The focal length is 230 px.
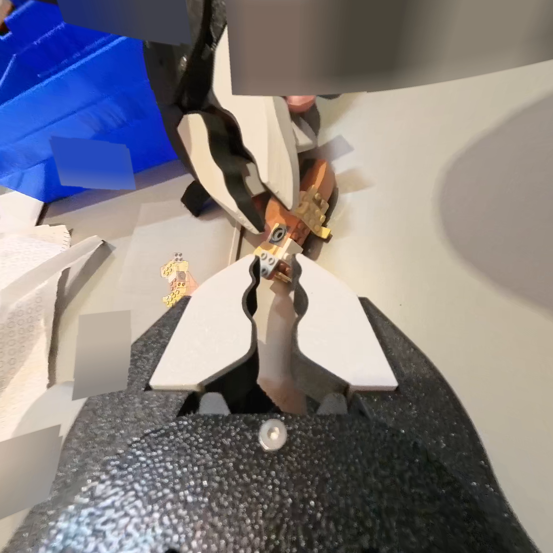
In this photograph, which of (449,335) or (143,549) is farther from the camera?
(449,335)

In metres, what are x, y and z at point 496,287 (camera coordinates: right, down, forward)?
(0.130, 0.006, 0.137)

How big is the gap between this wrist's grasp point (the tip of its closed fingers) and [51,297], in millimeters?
255

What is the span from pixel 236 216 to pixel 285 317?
7.9 cm

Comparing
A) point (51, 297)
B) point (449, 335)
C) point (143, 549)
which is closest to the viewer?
point (143, 549)

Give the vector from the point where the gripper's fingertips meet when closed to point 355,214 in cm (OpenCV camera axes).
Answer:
(6.1, -3.7, 3.6)

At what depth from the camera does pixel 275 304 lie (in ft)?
0.577

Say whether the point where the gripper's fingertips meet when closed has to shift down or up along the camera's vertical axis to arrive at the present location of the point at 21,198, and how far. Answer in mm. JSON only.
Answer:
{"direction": "up", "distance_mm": 103}

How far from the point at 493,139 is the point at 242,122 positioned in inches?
6.95

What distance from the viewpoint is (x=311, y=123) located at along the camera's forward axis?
221 mm

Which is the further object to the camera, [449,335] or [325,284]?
[449,335]

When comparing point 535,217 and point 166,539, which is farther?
point 535,217

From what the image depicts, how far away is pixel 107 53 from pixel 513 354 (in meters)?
0.319

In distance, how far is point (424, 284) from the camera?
149 millimetres

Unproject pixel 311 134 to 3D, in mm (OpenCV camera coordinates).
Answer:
(24, -95, 155)

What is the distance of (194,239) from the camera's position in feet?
0.712

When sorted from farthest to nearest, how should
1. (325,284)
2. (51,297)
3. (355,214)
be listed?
(51,297) → (355,214) → (325,284)

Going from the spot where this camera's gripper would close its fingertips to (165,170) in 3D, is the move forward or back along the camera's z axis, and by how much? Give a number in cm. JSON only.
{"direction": "forward", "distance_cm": 12.4}

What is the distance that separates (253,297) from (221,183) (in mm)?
86

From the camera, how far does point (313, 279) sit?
10.4 centimetres

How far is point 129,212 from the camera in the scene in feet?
0.861

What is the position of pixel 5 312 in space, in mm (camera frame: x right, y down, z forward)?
(-252, 33, 216)

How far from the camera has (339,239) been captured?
17.6cm

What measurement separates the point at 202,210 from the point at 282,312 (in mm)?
130

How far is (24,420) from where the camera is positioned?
16.1cm

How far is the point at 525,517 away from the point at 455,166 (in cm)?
19.9

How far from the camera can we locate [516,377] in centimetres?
12.2
